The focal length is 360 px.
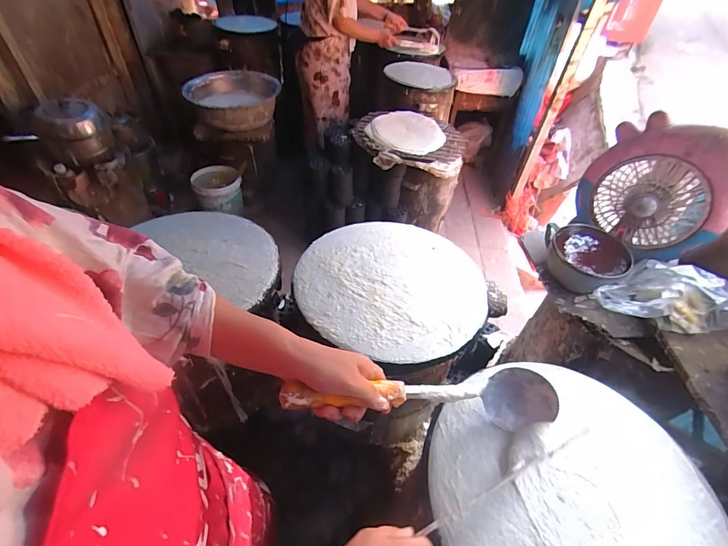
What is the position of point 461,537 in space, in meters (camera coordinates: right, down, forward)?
(0.116, 0.314, 0.430)

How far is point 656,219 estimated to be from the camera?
720 millimetres

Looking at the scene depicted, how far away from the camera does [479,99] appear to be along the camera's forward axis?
2488 mm

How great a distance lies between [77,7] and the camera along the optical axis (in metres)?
1.797

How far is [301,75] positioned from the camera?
2043 mm

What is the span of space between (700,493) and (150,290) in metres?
0.718

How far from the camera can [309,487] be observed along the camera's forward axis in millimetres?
1311

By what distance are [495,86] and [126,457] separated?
279.0 centimetres

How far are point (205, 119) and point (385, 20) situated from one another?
1209 millimetres

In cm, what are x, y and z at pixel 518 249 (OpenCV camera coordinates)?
(98.2, -14.9, 232.0)

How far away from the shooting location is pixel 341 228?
848 mm

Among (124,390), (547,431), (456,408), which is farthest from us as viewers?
(456,408)

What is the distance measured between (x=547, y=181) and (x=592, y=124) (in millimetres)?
402

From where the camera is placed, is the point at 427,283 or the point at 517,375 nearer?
the point at 517,375

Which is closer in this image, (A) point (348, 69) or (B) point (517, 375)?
(B) point (517, 375)

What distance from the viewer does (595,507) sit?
452 mm

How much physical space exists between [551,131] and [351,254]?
88.13 inches

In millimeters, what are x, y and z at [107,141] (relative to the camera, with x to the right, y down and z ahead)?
(-1176, -603, 1653)

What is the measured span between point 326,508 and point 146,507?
124.7 centimetres

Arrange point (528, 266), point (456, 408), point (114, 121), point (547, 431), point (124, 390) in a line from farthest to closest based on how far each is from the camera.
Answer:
1. point (528, 266)
2. point (114, 121)
3. point (456, 408)
4. point (547, 431)
5. point (124, 390)

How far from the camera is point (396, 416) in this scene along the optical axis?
78.1 cm

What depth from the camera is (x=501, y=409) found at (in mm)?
527

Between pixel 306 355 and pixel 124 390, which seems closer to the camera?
pixel 124 390
